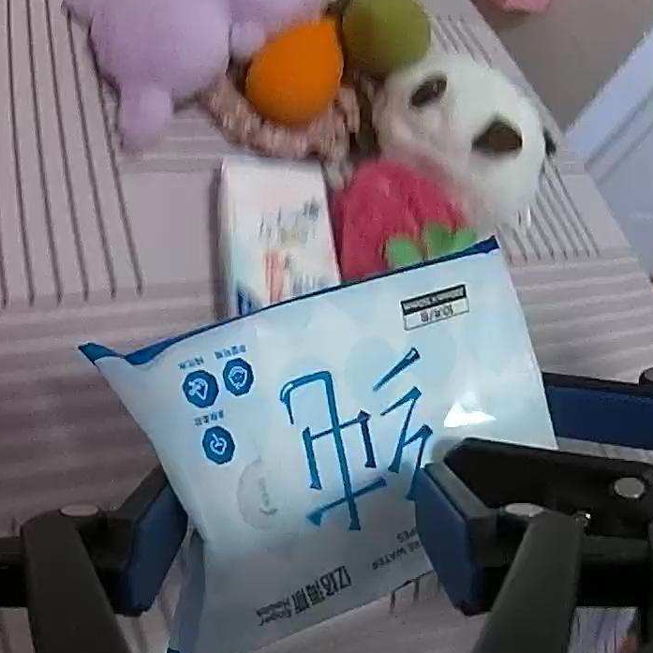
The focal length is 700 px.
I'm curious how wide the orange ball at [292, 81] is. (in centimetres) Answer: 4.5 centimetres
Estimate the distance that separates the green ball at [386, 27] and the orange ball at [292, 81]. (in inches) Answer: 1.9 inches
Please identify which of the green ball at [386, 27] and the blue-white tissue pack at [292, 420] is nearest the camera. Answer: the blue-white tissue pack
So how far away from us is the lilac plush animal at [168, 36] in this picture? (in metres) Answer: 0.279 metres
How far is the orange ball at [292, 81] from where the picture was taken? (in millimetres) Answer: 289 millimetres
